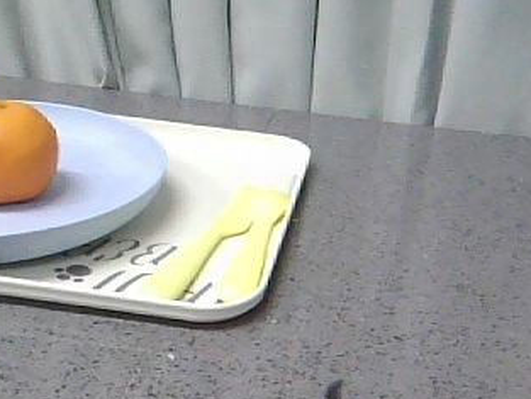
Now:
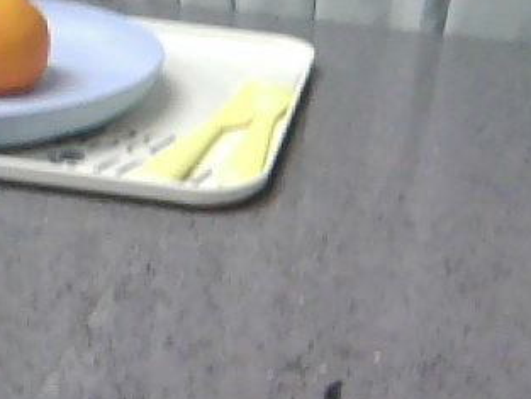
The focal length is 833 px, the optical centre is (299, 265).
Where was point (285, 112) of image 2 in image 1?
[282, 218]
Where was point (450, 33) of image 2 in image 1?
[440, 126]
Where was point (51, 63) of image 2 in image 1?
[59, 171]
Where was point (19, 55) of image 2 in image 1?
[29, 166]
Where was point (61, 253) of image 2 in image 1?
[68, 378]
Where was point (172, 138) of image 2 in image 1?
[173, 248]
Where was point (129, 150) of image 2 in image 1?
[133, 262]
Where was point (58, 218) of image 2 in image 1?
[64, 338]
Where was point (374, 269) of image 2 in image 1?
[366, 390]
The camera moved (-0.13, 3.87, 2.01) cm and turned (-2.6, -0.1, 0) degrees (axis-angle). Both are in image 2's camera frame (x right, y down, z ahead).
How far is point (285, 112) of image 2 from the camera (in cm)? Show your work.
In image 1: (282, 218)
Lens distortion: small
With the camera's turn undone = (282, 218) rotated by (2.6, 0.1, 0) degrees = (283, 180)
Parallax in y = 180 - 112 = 68 px
Pixels from centre = 180 - 265 = -85 px
Depth = (focal length * move down - pixels from centre * move ahead) / parallax = (833 * 3.87 - (-85) * 2.01) / 68 = (3223.71 - (-170.85)) / 68 = 3394.56 / 68 = 49.9 cm
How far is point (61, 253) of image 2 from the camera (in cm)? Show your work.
In image 1: (68, 378)
Lens distortion: small
With the camera's turn undone = (68, 378) rotated by (2.6, 0.1, 0) degrees = (71, 340)
Parallax in y = 340 - 253 = 87 px
Pixels from centre = 340 - 265 = 75 px
Depth = (focal length * move down - pixels from centre * move ahead) / parallax = (833 * 3.87 - 75 * 2.01) / 87 = (3223.71 - 150.75) / 87 = 3072.96 / 87 = 35.3 cm
